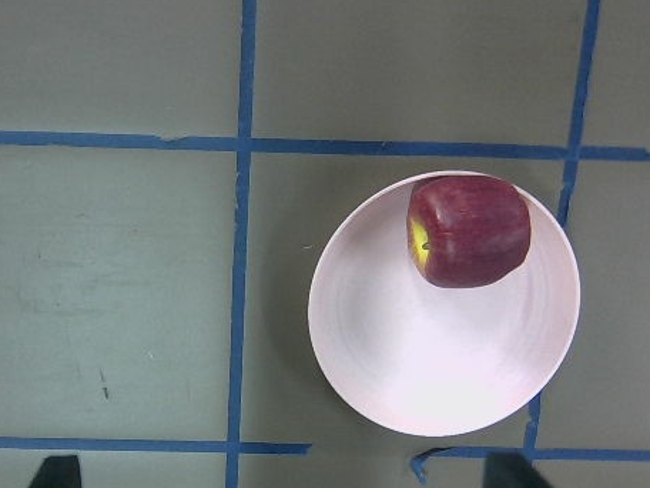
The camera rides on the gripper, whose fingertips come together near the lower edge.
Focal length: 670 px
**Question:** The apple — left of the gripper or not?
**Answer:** no

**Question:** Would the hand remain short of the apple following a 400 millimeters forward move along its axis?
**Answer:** no

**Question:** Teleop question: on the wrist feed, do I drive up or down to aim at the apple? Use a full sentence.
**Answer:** In the wrist camera image, pointing straight at the apple requires the gripper to move up.

